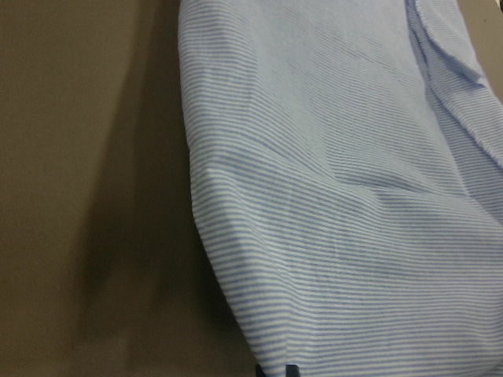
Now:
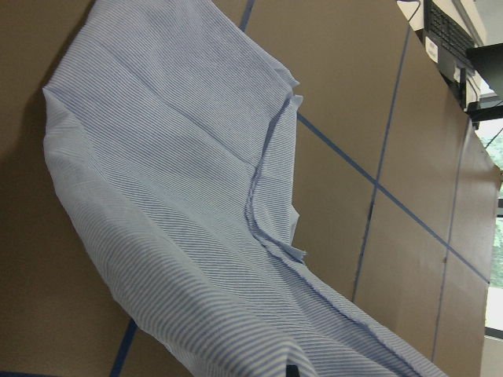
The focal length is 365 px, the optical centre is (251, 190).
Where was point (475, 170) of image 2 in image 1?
out of view
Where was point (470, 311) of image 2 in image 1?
out of view
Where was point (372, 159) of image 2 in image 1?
out of view
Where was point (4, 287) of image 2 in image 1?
out of view
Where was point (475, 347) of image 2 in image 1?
out of view
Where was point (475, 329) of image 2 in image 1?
out of view
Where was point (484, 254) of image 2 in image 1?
out of view
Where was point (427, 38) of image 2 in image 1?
out of view
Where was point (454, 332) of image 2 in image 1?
out of view
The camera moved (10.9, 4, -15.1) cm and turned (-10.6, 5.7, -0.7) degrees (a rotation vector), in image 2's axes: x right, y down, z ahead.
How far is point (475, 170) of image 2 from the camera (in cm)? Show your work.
Match in image 1: out of view, so can't triangulate
Depth ~ 113.9 cm
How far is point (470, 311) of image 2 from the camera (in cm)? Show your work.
Match in image 1: out of view, so can't triangulate
Depth ~ 110.1 cm
